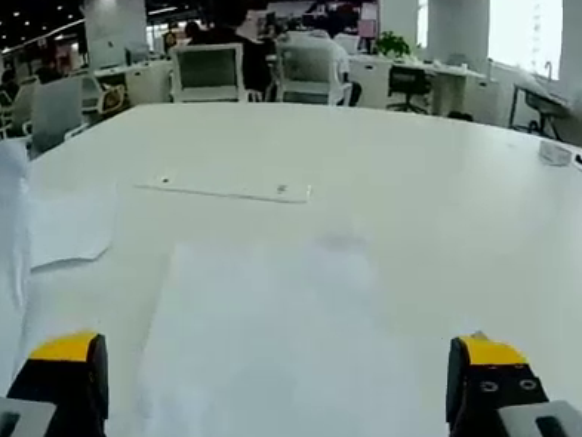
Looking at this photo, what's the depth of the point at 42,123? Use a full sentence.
Seen from the camera, the point at 42,123 lies at a depth of 158 centimeters.
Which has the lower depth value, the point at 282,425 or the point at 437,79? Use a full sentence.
In this photo, of the point at 282,425 and the point at 437,79, the one closer to the camera is the point at 282,425.
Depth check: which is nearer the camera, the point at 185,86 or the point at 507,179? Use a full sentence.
For the point at 185,86 versus the point at 507,179, closer to the camera is the point at 507,179.
